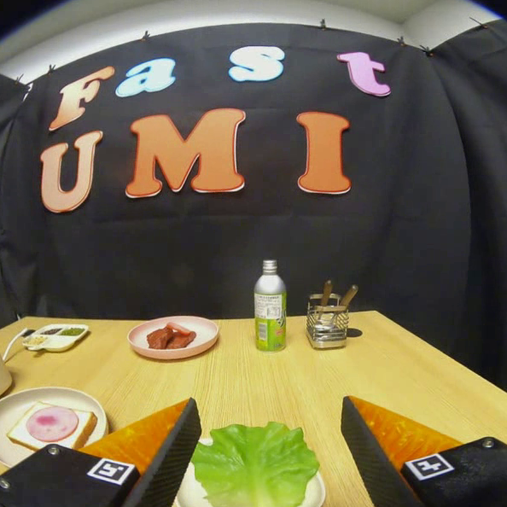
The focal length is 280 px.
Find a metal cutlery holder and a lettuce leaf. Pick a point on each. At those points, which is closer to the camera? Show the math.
Metal cutlery holder: pixel (329, 317), depth ≈ 54.5 cm
Lettuce leaf: pixel (257, 466), depth ≈ 17.1 cm
Comparison: 17.1 < 54.5
Closer to the camera: lettuce leaf
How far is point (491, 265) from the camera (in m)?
0.66
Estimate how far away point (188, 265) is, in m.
0.81
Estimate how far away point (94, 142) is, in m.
0.69
